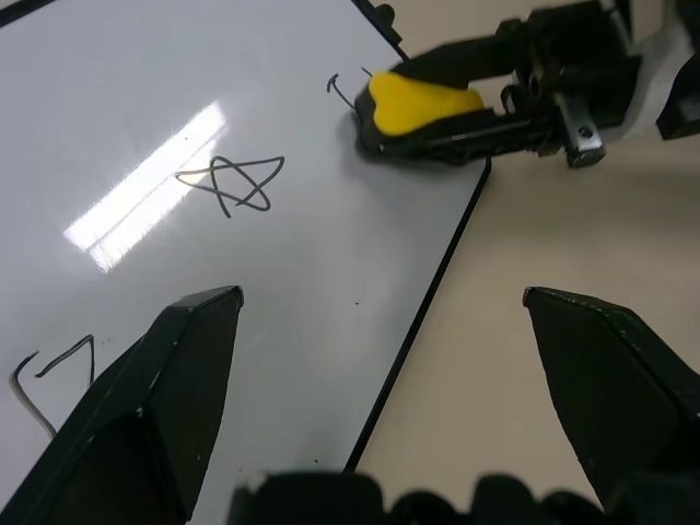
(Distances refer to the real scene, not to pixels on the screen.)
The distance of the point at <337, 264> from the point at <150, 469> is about fifteen centimetres.
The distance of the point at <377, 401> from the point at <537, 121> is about fifteen centimetres.
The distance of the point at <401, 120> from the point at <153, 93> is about eleven centimetres.
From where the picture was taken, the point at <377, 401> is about twenty centimetres away.
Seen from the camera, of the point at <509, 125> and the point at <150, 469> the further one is the point at <509, 125>.
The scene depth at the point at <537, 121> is nineteen centimetres.
